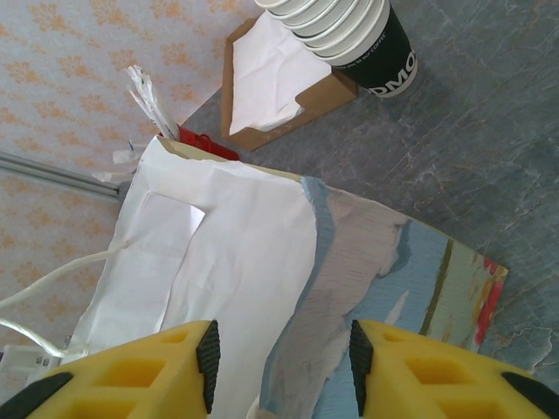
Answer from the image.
Give me the depth of the point at 308,140.
1. 47.8 cm
2. 87.2 cm
Answer: 1
Is the distance from the camera to the point at 98,80 smaller than the distance from the camera to the point at 381,336?
1. No
2. Yes
Answer: 1
How far is the point at 65,342 from me, looking through this camera?
1. 76.6 cm
2. 116.2 cm
Answer: 1
Find the depth of the point at 19,144.
1. 78.8 cm
2. 41.0 cm
Answer: 1
What distance separates the point at 436,399 from the camera?
1. 5.7 cm
2. 3.1 cm
Answer: 1
